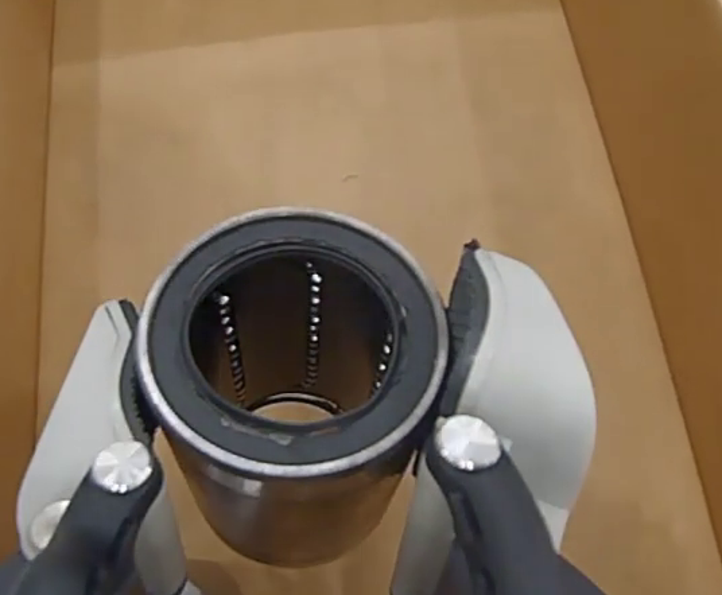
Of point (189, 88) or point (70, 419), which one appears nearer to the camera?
point (70, 419)

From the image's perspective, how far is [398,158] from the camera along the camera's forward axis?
22.8 cm

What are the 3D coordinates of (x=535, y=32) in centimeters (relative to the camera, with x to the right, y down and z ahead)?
(6.6, -10.1, 24.7)

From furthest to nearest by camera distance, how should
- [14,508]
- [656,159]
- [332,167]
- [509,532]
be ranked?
[332,167], [656,159], [14,508], [509,532]

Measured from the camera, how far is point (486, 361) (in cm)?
10.0

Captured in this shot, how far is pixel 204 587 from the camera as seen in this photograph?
0.591ft

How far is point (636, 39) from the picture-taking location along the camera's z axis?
8.20 inches

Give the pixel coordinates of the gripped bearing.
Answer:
[295, 385]

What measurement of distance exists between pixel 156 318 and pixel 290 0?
18.9 centimetres

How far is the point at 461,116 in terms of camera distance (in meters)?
0.234

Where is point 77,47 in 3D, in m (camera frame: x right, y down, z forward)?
(-0.110, -0.097, 0.242)

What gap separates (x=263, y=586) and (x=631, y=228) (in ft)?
0.535

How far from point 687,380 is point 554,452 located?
120mm

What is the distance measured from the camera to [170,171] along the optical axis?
0.739 ft

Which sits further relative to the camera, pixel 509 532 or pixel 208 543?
pixel 208 543

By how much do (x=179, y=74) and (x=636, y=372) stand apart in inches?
7.51

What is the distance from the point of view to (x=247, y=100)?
235 mm

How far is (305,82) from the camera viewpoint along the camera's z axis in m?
0.238
